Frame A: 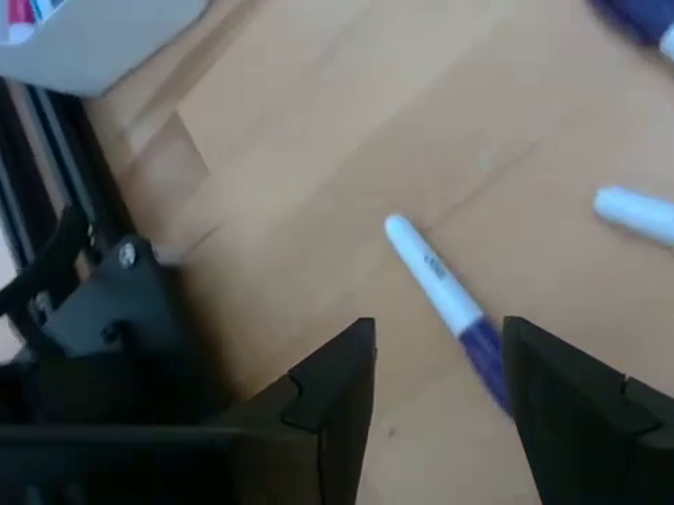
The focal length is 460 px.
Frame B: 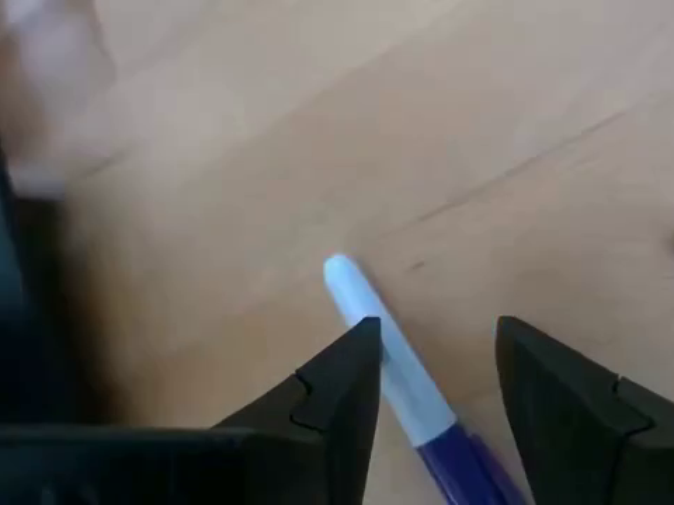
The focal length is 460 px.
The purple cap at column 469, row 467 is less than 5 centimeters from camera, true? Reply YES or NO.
NO

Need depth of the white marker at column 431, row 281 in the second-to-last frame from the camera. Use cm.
around 16.7 centimeters

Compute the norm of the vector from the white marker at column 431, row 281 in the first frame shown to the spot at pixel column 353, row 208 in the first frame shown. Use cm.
around 5.3 centimeters

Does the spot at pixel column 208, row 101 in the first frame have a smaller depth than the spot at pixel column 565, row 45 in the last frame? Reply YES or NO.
NO

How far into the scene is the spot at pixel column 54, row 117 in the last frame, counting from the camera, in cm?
around 19.0 centimeters

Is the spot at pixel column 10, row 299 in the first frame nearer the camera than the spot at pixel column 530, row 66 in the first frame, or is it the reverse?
the spot at pixel column 530, row 66 in the first frame

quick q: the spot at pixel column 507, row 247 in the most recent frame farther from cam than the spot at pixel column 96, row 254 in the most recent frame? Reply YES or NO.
NO

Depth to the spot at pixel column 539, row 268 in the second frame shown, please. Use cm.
around 11.0 centimeters

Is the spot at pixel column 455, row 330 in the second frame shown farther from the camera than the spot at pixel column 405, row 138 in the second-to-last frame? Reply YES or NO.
NO

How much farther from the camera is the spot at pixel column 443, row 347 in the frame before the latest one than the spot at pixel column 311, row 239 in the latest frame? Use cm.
3.4 centimeters

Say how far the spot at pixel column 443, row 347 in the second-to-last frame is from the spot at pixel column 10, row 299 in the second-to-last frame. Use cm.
around 17.8 centimeters

